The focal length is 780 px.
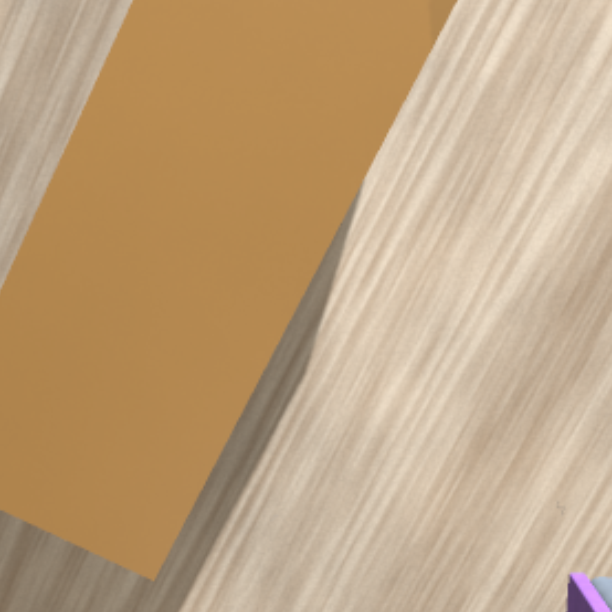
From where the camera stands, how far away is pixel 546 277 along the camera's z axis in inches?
6.52

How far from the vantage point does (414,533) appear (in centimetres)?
17.8

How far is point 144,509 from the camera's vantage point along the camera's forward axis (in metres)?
0.127

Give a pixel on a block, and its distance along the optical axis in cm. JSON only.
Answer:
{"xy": [188, 210], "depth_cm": 11.6}

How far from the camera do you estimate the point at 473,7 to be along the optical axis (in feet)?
0.499

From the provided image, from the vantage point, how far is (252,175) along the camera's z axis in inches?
4.54

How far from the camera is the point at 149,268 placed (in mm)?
118

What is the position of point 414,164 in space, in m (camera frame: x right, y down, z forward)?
(0.022, -0.029, 0.159)

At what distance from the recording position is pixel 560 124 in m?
0.158

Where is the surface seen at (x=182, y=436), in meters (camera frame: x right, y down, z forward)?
(-0.020, 0.020, 0.124)

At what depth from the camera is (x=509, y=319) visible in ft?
0.549
